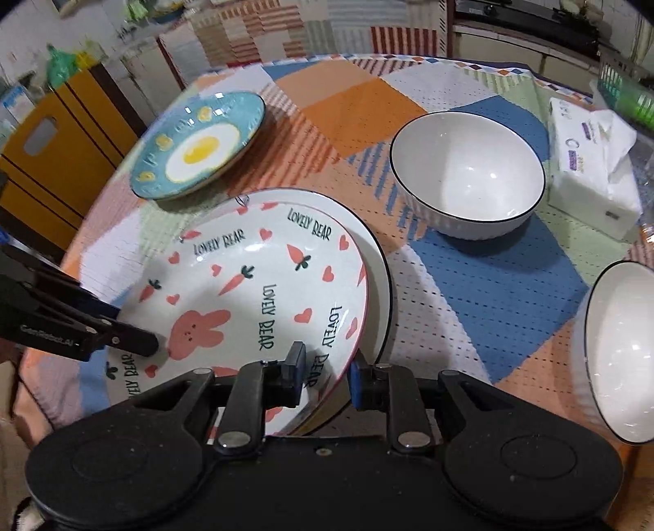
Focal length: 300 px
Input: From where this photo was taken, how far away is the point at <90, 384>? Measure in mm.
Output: around 247 mm
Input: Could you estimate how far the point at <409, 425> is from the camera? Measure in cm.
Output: around 6 cm
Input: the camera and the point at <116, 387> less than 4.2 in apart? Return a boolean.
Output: false
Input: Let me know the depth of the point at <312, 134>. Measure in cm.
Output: around 32 cm
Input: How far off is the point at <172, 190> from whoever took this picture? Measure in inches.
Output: around 13 in
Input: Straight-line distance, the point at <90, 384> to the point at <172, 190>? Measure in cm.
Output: around 25 cm
